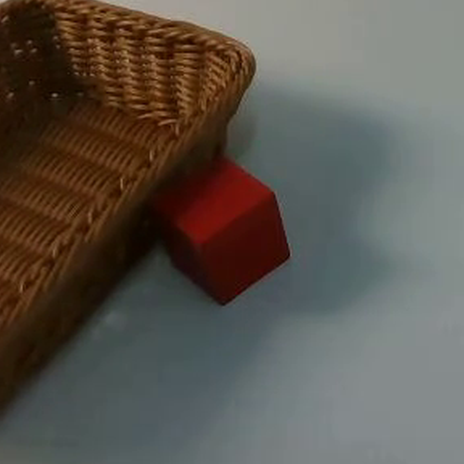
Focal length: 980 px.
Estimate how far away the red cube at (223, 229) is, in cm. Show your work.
Actual size ≈ 6.5 cm
Opposite edges: (188, 175), (257, 279)
Size in the image = √((257 − 188)² + (279 − 175)²) = 125 px
Distance from the camera = focal length × actual size / size in the image = 980 × 6.5 / 125 = 51.0 cm
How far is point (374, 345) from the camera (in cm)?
49.2
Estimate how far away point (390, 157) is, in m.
0.587
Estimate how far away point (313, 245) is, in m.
0.545
